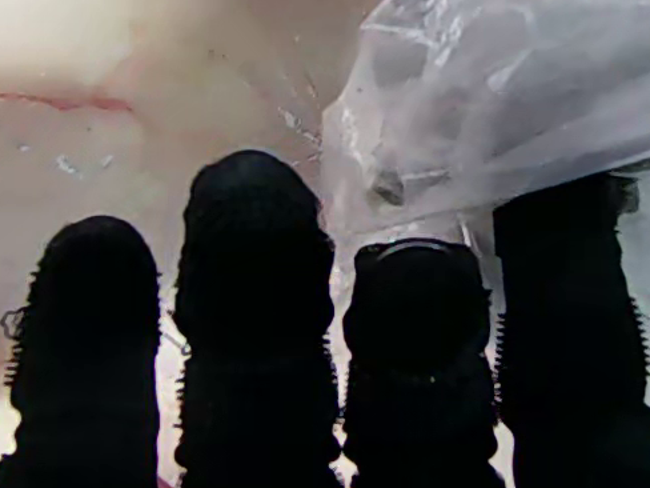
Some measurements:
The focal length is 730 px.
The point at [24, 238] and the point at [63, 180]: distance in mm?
17

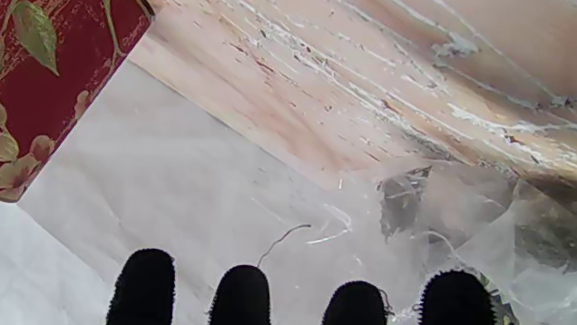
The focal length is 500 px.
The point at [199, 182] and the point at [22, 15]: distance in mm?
341

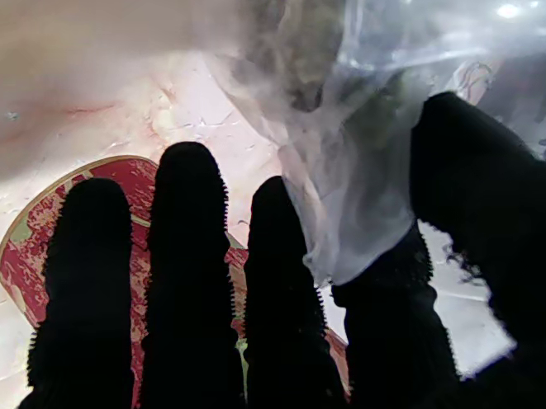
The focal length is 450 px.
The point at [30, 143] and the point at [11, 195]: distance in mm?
27

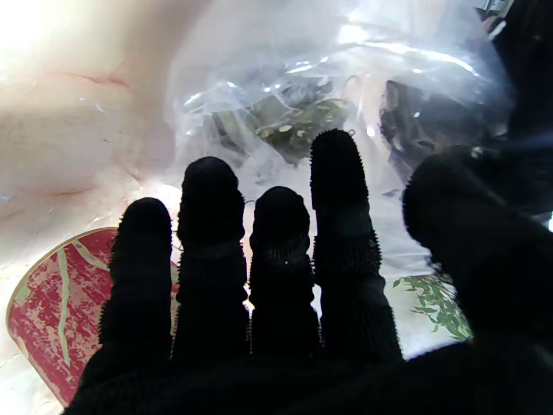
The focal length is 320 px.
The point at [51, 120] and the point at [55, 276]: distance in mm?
92

